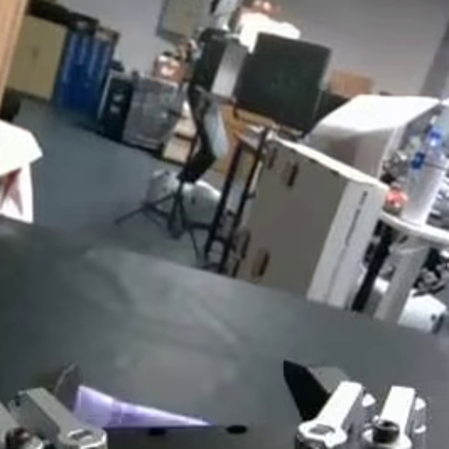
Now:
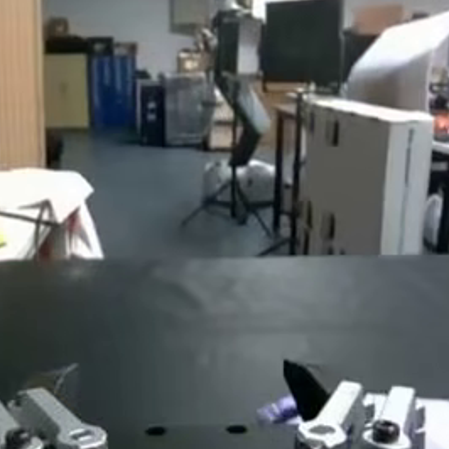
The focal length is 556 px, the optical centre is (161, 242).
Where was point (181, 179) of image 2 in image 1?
[127, 178]
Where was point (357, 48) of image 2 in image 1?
[328, 104]
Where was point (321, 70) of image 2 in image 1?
[292, 113]
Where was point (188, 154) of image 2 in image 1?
[140, 156]
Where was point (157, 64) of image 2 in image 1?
[134, 61]
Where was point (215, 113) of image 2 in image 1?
[177, 125]
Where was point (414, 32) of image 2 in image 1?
[382, 106]
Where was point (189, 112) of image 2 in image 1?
[153, 116]
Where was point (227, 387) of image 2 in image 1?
[144, 399]
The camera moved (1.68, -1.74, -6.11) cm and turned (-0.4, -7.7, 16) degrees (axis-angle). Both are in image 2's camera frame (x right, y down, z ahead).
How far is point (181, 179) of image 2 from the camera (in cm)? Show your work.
Same point in image 1: (127, 178)
Lens distortion: small
Corrected for the turn = (127, 178) rotated by (0.4, 7.7, -16) degrees = (184, 176)
Parallax in x = 184 - 181 = 3 px, too small to triangulate
Estimated depth ≈ 477.3 cm
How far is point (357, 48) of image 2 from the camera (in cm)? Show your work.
Same point in image 1: (328, 104)
Lens distortion: small
Corrected for the turn = (328, 104) rotated by (0.4, 7.7, -16) degrees = (364, 40)
Parallax in y = 40 - 48 = -8 px, too small to triangulate
Estimated depth ≈ 324.6 cm
